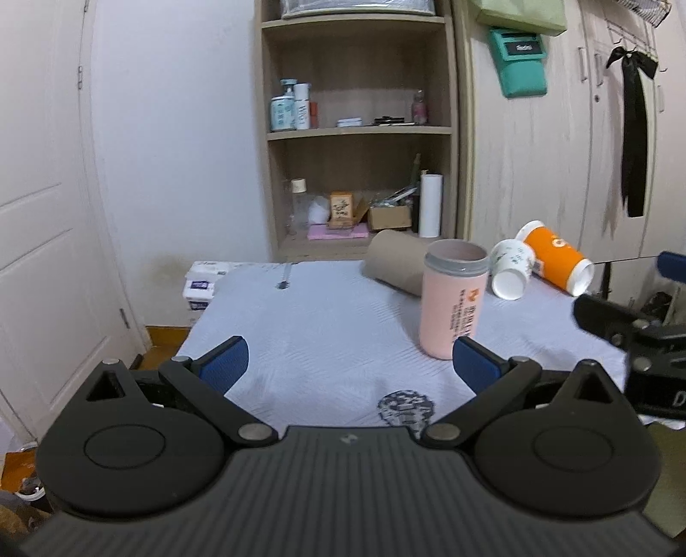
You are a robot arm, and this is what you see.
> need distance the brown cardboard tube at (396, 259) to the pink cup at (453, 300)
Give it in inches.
6.4
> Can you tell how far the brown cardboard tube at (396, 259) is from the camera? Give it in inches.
16.9
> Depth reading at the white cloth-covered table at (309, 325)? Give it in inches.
15.1
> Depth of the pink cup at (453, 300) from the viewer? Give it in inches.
10.8
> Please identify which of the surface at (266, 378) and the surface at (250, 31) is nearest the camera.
surface at (266, 378)
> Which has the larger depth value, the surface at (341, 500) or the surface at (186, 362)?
surface at (186, 362)
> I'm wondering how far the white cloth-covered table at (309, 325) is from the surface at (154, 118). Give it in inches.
43.8
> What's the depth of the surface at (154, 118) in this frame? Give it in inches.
38.6
